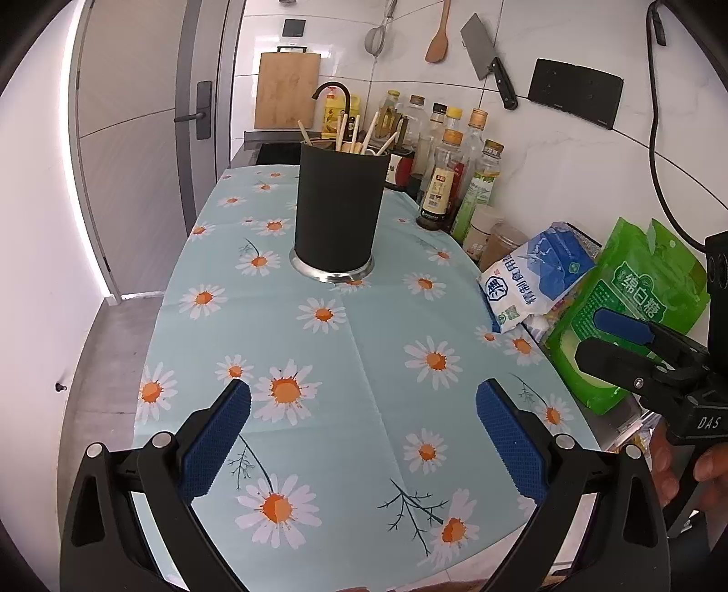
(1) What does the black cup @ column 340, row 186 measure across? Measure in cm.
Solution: 9.9 cm
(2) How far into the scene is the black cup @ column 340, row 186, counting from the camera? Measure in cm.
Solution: 28.1 cm
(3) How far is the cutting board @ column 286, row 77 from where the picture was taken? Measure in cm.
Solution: 84.1 cm
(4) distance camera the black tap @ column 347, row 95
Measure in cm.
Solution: 86.3 cm
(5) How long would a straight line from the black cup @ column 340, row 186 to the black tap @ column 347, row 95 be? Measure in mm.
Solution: 893 mm
